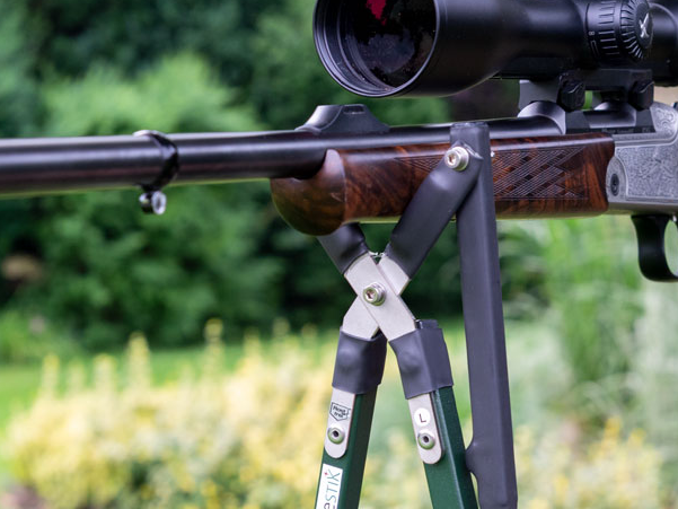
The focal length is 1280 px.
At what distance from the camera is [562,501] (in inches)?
189

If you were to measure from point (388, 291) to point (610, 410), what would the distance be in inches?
173

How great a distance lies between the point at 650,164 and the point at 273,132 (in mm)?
684

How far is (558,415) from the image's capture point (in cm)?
604

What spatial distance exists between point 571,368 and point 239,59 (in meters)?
7.48

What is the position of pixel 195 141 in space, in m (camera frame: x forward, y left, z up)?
(1.48, 0.17, 0.13)

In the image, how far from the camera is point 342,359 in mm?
1699

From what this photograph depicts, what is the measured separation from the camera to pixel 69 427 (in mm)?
6117

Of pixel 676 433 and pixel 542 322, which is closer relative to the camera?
pixel 676 433

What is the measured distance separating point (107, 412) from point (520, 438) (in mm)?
1967

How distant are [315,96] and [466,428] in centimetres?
700

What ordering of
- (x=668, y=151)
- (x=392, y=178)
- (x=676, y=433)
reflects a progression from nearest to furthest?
(x=392, y=178) < (x=668, y=151) < (x=676, y=433)

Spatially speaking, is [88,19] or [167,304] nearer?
[167,304]

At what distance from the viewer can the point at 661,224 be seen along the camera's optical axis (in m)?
2.12

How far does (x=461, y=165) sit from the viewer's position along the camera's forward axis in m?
1.64

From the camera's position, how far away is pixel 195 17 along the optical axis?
12.7 m

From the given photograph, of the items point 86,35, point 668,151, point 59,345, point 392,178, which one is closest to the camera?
point 392,178

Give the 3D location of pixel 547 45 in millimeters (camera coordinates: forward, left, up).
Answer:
(1822, -294, 295)

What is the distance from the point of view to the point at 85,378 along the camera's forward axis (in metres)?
9.50

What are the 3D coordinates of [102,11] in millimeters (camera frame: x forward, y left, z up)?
(12697, 2350, 2402)

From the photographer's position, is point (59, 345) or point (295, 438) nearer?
point (295, 438)

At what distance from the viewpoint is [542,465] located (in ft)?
16.5

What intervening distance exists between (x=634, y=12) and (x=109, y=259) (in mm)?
8859
